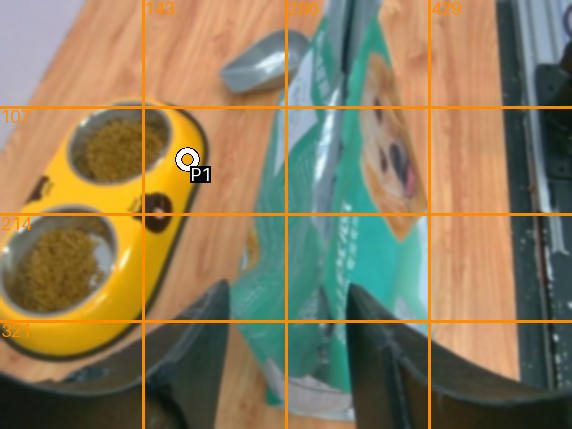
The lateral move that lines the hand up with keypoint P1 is 0.13 m to the left.
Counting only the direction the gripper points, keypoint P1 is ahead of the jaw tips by 0.35 m.
